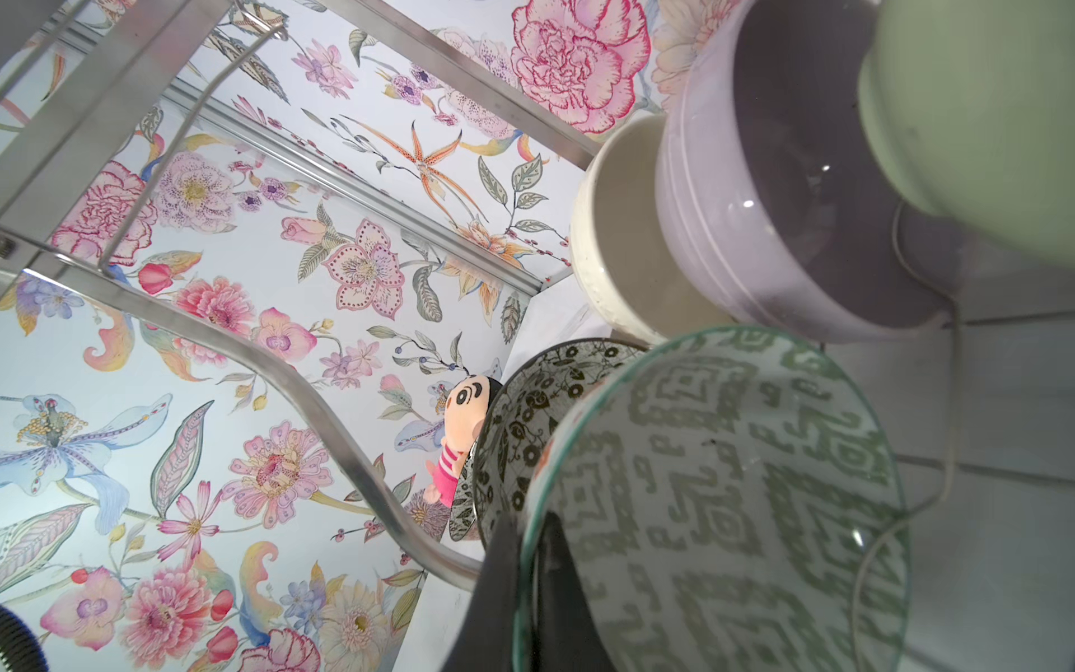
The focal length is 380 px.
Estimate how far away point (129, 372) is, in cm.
56.8
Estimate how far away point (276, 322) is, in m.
0.644
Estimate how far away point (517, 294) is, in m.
0.801
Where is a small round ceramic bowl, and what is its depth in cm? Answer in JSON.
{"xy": [569, 369], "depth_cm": 19.6}
